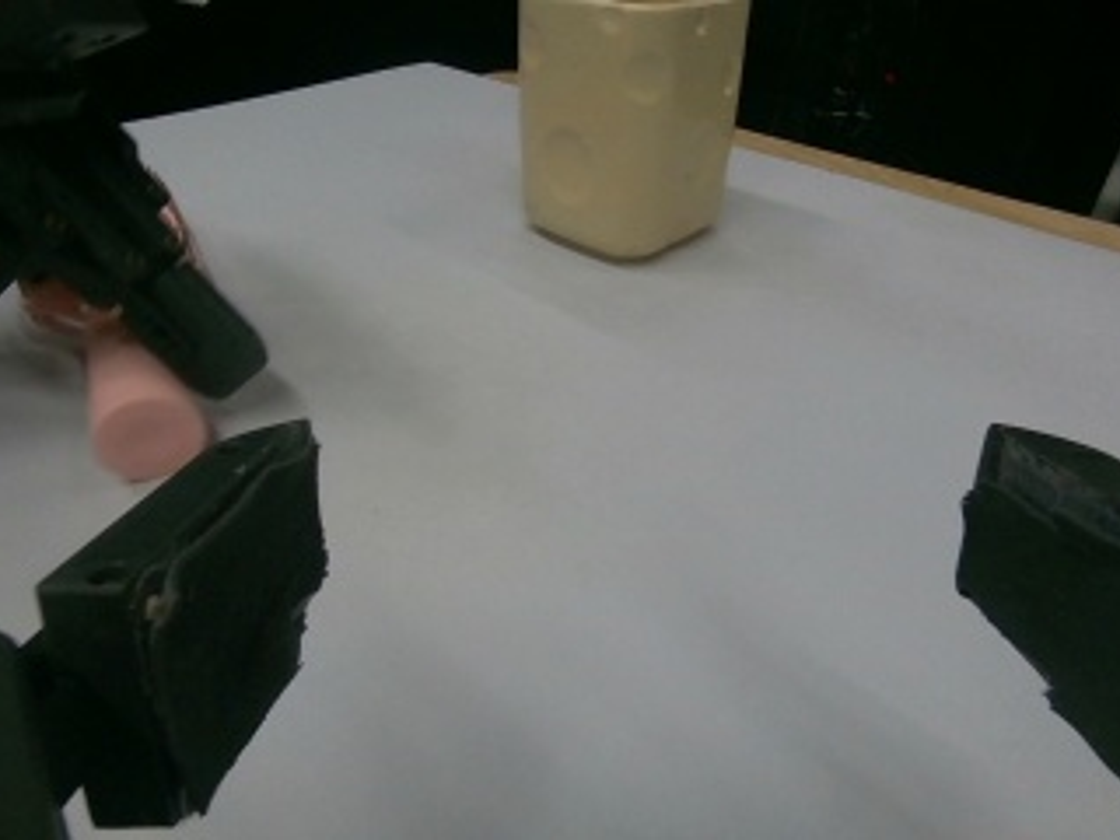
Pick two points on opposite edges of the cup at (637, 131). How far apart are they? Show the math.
Actual size ≈ 9.6 cm
Opposite edges: (523, 131), (733, 131)
Size in the image = 733 - 523 = 210 px
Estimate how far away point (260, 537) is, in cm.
7.9
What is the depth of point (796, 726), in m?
0.171
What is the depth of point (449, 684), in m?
0.179
